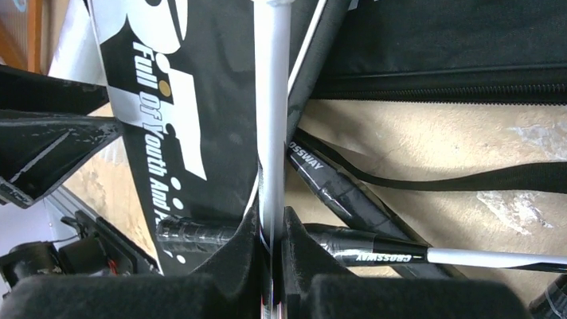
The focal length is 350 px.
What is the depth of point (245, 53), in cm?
19.0
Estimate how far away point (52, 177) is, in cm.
24.8
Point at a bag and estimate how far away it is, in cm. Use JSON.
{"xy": [498, 41], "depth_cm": 15.7}
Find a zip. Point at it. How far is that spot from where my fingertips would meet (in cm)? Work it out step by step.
Where the fingertips would meet: pixel (271, 212), depth ≈ 15.0 cm
Zip: pixel (565, 83), depth ≈ 14.6 cm
Ahead = object depth − fingertip depth = 14.6 − 15.0 = -0.4 cm
Right of the fingertips ≈ 12.6 cm
Down from the fingertips ≈ -5.5 cm
Total distance = √(ahead² + right² + down²) = √((-0.4)² + 12.6² + (-5.5)²) = 13.8 cm
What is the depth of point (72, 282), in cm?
3.4
